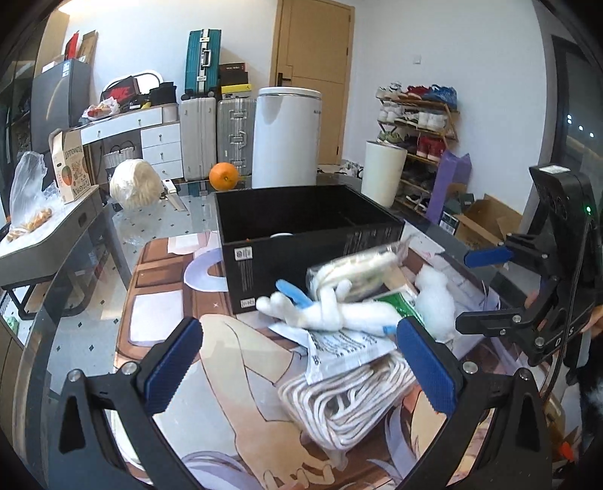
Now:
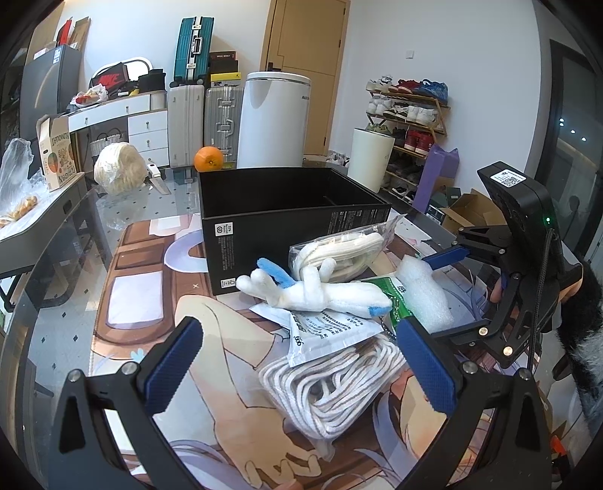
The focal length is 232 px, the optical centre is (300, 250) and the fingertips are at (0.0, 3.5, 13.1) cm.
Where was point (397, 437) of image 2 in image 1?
[407, 448]
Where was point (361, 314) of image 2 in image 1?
[375, 332]
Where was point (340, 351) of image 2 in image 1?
[355, 369]
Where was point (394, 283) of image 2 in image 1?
[405, 298]
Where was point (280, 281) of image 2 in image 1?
[298, 302]
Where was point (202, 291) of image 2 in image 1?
[223, 310]
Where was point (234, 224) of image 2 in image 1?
[253, 249]
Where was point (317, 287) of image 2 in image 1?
[333, 308]
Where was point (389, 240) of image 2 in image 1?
[403, 256]
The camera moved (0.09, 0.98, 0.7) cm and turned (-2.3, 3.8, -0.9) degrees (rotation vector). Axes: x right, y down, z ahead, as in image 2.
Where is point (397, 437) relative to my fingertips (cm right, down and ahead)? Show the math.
Same point in image 1: (407, 448)
Lens distortion: too large to triangulate
Estimated depth ≈ 10.2 cm
Right of the camera ≈ 6.2 cm
Down from the camera ≈ 11.9 cm
Offset = (right, down, depth) − fingertips = (6.2, 11.9, 10.2) − (0.0, 3.5, 13.1) = (6.2, 8.4, -2.9) cm
Between the fingers? no
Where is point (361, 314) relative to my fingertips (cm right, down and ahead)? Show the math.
Same point in image 1: (375, 332)
Lens distortion: small
Without the rotation = (375, 332) rotated by (2.3, -3.8, 0.9) degrees = (356, 321)
Parallax in y = 321 − 314 = 7 px, too small to triangulate
Estimated depth ≈ 14.9 cm
Right of the camera ≈ 4.1 cm
Down from the camera ≈ 4.3 cm
Offset = (right, down, depth) − fingertips = (4.1, 4.3, 14.9) − (0.0, 3.5, 13.1) = (4.1, 0.8, 1.8) cm
Between the fingers? no
